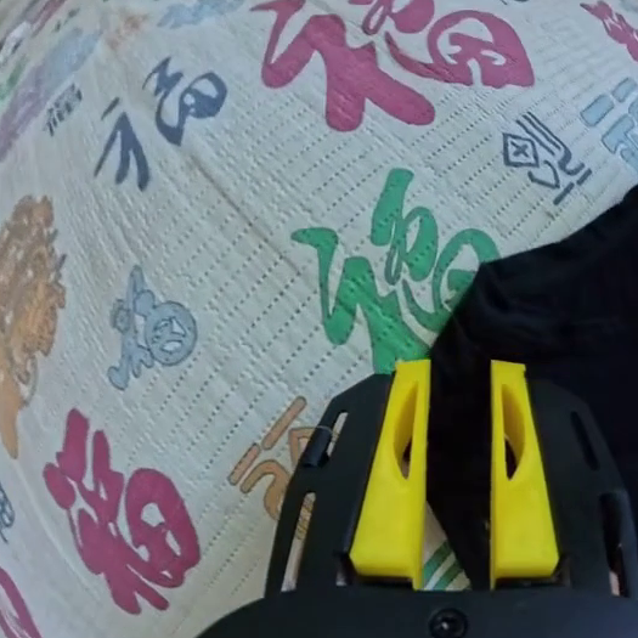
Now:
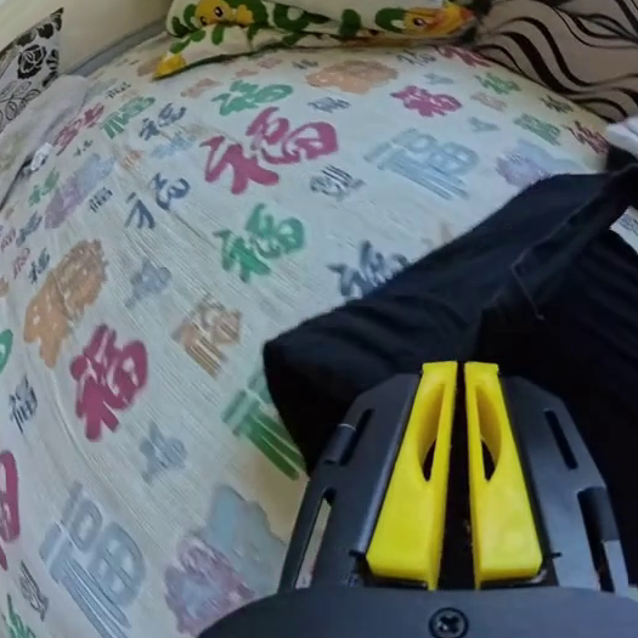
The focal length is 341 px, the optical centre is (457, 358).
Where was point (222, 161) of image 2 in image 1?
[301, 44]
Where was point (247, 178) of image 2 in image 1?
[359, 93]
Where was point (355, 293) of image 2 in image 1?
hidden
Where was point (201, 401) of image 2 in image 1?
hidden
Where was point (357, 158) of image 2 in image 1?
[572, 113]
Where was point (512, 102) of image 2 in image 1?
out of view
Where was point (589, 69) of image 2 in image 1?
out of view
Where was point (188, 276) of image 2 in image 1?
[240, 336]
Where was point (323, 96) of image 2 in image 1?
out of view
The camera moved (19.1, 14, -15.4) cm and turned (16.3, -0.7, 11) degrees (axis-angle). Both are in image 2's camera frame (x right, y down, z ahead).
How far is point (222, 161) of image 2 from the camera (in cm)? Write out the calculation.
Same point in image 1: (301, 44)
Lens distortion: too large to triangulate
Estimated depth: about 36.4 cm
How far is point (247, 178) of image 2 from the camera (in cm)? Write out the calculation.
Same point in image 1: (359, 93)
Lens distortion: too large to triangulate
Estimated depth: about 35.8 cm
